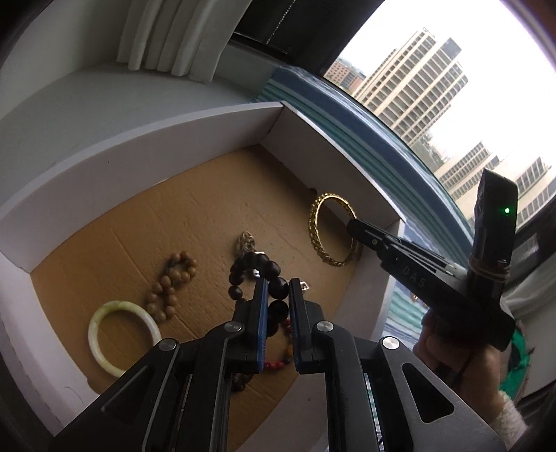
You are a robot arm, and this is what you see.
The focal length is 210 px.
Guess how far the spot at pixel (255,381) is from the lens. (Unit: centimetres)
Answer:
19.5 cm
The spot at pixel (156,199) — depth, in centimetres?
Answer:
24.8 cm
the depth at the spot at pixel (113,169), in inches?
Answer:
6.6 in
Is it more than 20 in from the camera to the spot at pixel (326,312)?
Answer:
no
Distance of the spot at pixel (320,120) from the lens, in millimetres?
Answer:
553 mm
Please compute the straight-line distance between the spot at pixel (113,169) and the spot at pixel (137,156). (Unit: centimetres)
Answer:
3.1 cm
